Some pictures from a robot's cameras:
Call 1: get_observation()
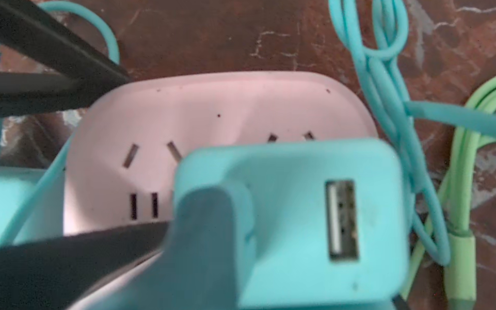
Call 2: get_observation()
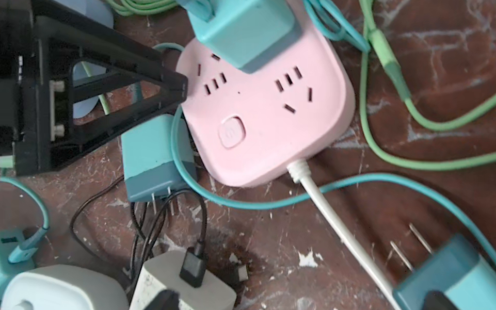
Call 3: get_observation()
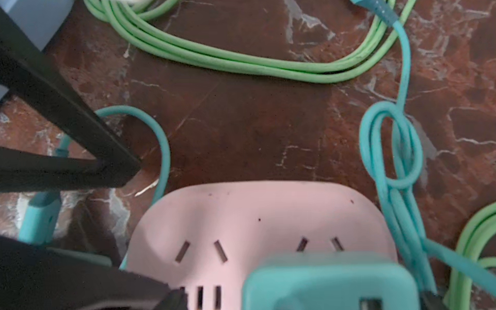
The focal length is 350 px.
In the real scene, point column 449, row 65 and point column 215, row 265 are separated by 13.3 centimetres, point to point.
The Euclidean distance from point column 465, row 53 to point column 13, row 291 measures 17.9 centimetres.
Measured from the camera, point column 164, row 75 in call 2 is 20.3 centimetres away.
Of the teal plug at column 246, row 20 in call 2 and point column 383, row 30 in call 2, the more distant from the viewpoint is point column 383, row 30 in call 2.
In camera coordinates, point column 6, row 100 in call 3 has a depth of 18.4 centimetres.
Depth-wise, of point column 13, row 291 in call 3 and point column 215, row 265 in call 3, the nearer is point column 13, row 291 in call 3.
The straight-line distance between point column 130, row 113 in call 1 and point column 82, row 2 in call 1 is 6.4 centimetres.
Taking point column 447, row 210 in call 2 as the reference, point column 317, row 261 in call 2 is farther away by 3.4 centimetres.
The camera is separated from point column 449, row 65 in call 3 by 15.3 centimetres.
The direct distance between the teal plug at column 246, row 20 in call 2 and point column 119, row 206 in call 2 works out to 18.7 centimetres.
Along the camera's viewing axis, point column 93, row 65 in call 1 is 10.6 centimetres out.
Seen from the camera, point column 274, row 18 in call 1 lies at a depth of 13.4 centimetres.
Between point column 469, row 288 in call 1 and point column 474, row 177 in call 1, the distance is 3.8 centimetres.
